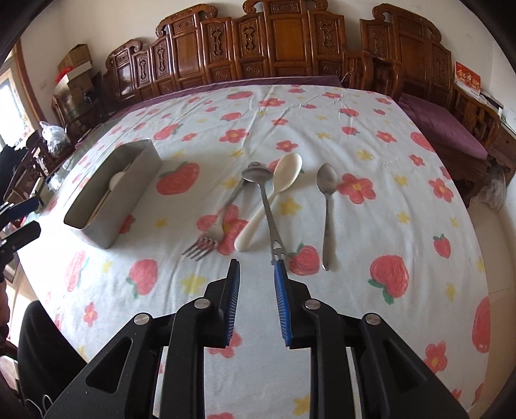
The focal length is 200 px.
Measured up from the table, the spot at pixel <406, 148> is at 0.0 inches.
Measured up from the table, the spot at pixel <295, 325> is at 4.0 inches.
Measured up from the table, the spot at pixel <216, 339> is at 4.5 inches.
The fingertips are 2.4 inches off the table.
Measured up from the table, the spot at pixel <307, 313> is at 4.0 inches.
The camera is 7.3 inches above the table.
